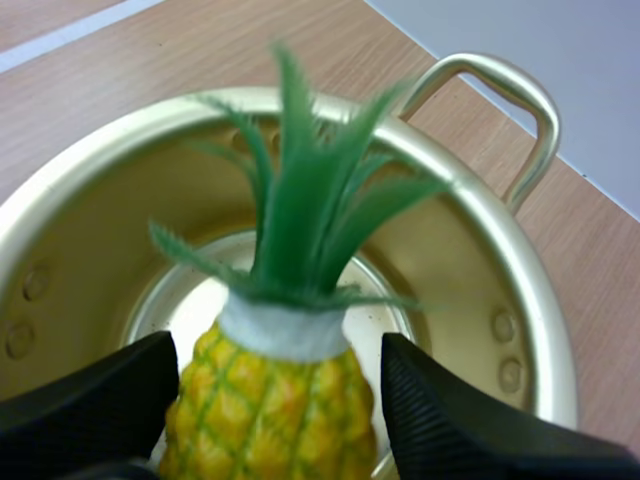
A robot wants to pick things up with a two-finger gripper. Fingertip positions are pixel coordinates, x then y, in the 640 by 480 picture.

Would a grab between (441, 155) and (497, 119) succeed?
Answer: Yes

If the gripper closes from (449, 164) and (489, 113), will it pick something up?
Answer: Yes

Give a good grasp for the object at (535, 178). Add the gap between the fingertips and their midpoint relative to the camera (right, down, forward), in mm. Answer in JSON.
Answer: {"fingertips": [[451, 158], [490, 119]], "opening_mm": 28, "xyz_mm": [57, -40, 147]}

